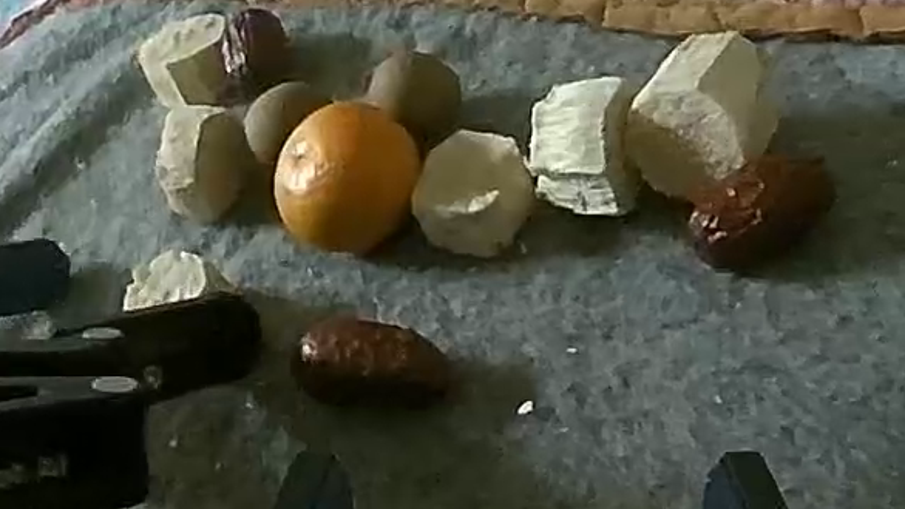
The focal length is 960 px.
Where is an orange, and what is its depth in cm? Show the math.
Pixel: (345, 176)
Opposite edges: (328, 248), (362, 103)
Size in the image = √((362 − 328)² + (248 − 103)²) = 149 px
Physical size ≈ 3.3 cm
Distance from the camera = focal length × physical size / size in the image = 960 × 3.3 / 149 = 21.3 cm
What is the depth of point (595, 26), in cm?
24.3
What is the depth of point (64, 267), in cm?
23.5
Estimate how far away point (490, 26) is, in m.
0.256
